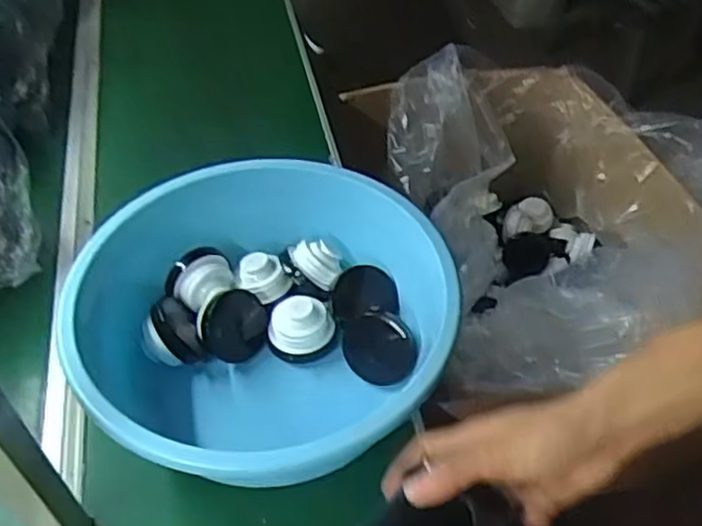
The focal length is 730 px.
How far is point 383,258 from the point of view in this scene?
30.81 inches

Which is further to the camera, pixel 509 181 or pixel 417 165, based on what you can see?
pixel 509 181

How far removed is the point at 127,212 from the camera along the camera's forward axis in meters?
0.729

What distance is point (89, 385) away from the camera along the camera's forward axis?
59.9 cm

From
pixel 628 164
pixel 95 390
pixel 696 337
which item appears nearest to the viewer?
pixel 696 337

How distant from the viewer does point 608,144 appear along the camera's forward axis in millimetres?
1065

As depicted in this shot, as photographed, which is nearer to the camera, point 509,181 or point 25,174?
point 25,174

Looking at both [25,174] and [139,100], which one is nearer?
[25,174]

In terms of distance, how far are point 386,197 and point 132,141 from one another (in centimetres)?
63.8

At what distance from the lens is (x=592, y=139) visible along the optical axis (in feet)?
3.557

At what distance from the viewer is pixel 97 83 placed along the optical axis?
3.891 ft

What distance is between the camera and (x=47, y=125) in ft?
3.417

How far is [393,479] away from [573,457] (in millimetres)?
130

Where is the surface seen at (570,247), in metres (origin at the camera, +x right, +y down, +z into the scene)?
(0.372, -0.027, 1.228)

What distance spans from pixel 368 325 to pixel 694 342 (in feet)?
1.303

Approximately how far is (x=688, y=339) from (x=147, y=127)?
0.999 m

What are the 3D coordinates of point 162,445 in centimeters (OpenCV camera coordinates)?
(-14.9, 14.4, 57.3)

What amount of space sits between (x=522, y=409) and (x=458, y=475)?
0.201ft

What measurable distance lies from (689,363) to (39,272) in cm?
69.3

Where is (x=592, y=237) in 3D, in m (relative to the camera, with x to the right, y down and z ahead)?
(0.393, -0.042, 1.179)

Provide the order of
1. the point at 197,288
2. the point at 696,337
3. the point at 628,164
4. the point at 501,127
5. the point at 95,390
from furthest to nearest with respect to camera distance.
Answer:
the point at 501,127
the point at 628,164
the point at 197,288
the point at 95,390
the point at 696,337

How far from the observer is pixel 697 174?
97.6 cm

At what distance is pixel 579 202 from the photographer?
1166 millimetres
